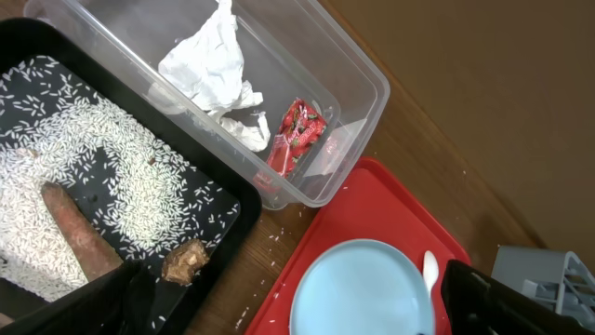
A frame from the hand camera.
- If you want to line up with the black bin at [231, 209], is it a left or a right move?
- left
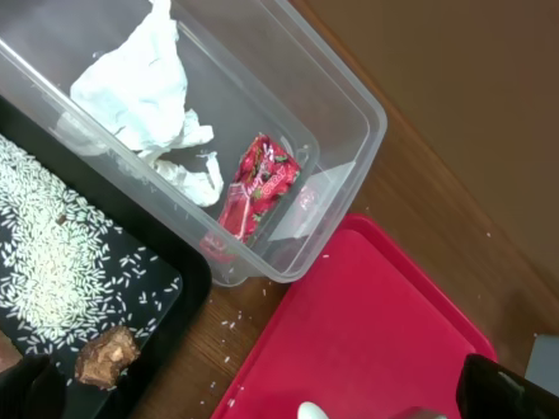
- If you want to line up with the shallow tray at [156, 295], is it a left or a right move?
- left
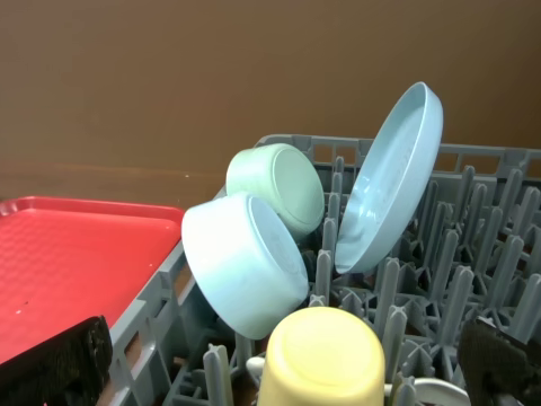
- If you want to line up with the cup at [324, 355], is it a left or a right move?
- right
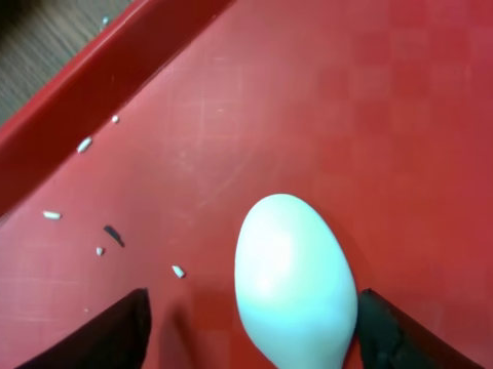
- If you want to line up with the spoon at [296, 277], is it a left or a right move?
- right
